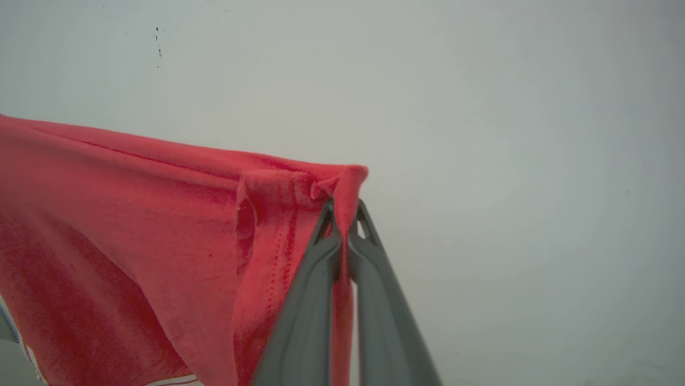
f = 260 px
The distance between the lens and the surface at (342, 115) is 41.2 centimetres.
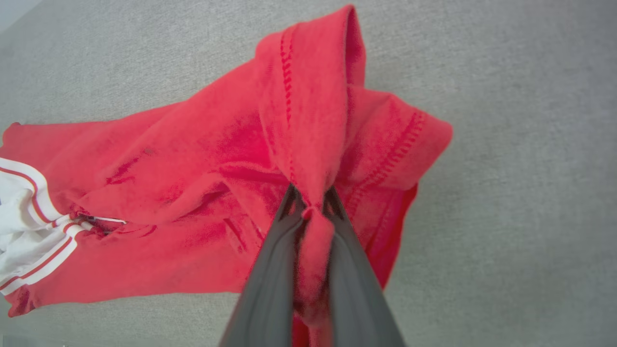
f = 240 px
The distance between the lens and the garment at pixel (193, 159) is 16.6 centimetres.
